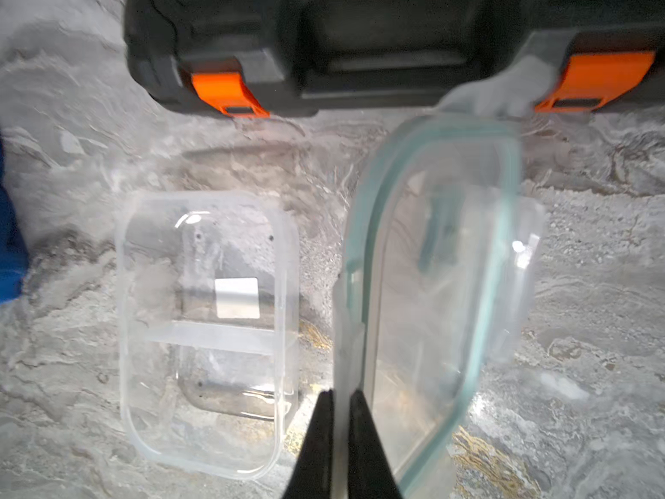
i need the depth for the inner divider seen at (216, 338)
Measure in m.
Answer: around 0.280 meters
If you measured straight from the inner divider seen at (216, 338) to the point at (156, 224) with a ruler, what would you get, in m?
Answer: around 0.120 meters
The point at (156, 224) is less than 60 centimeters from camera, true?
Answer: yes
